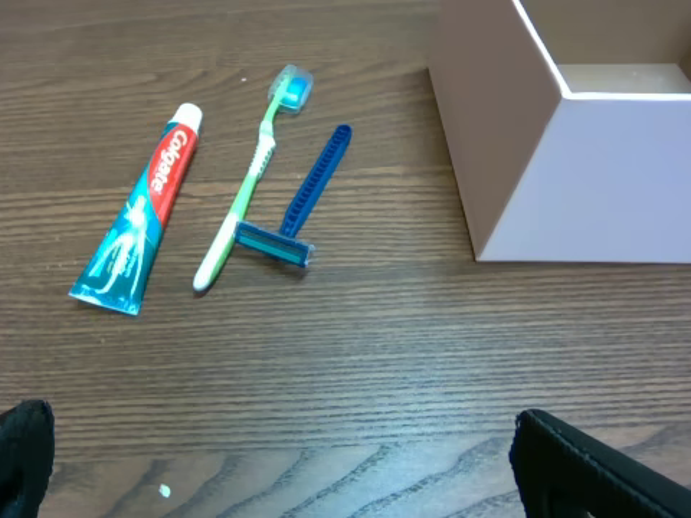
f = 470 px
Q1. After rotating the image 180 degrees, does the blue razor seen at (277, 245) appear to the left of the toothpaste tube seen at (110, 285)? Answer in JSON.
A1. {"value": "yes"}

Q2. Were the toothpaste tube seen at (110, 285) exchanged with an item placed at the very middle of the picture, in which direction, left or right, would the item be carried? Answer in JSON.
A2. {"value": "left"}

